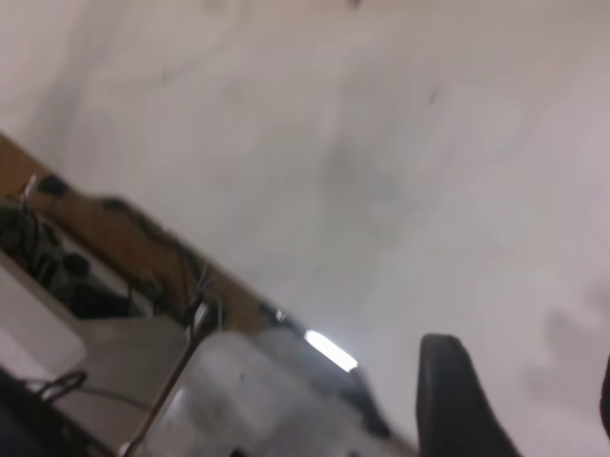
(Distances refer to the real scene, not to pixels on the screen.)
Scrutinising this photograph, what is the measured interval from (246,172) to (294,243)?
0.089m

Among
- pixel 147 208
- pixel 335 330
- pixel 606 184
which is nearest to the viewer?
pixel 606 184

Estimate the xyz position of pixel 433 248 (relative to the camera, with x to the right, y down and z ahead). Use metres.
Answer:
(0.112, 0.012, 0.488)

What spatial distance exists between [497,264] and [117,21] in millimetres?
496

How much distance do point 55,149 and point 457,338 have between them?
501mm

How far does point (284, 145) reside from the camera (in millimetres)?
558

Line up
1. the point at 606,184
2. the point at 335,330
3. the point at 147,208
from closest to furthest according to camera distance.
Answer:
1. the point at 606,184
2. the point at 335,330
3. the point at 147,208

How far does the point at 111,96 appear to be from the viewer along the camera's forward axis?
2.160 ft

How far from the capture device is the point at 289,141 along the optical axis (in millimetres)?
556

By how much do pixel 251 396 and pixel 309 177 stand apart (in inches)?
19.50

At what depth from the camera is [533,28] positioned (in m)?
0.474

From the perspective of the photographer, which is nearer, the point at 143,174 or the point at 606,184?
the point at 606,184

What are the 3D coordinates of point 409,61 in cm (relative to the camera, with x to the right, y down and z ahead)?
(9.7, -15.2, 51.4)

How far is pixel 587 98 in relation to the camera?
451mm

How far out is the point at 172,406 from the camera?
96.8 cm

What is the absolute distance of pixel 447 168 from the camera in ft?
1.607

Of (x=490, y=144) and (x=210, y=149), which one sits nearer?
(x=490, y=144)

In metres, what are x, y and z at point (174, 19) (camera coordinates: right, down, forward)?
(-0.135, -0.232, 0.633)

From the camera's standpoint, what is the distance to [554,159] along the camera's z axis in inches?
17.94

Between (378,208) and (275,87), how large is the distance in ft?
0.535

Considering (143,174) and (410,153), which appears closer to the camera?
(410,153)

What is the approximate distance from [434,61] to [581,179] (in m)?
0.158

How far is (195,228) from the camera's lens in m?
0.590
